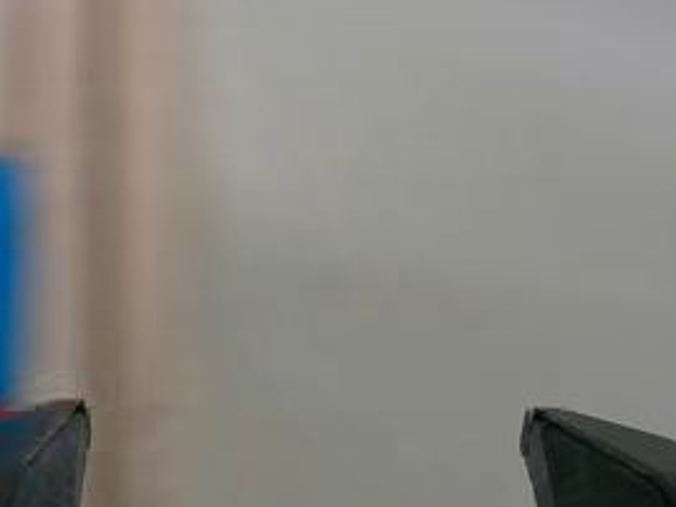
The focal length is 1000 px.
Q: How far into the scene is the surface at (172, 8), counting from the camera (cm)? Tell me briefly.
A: Maybe 15.4 cm.
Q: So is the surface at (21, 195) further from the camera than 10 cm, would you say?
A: Yep.
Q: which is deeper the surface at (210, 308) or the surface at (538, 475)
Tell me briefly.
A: The surface at (210, 308) is further.
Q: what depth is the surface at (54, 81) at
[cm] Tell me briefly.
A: Approximately 14.4 cm.
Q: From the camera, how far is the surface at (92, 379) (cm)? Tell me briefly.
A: Its depth is about 12.2 cm.
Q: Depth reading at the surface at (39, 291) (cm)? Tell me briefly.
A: It's 12.6 cm away.
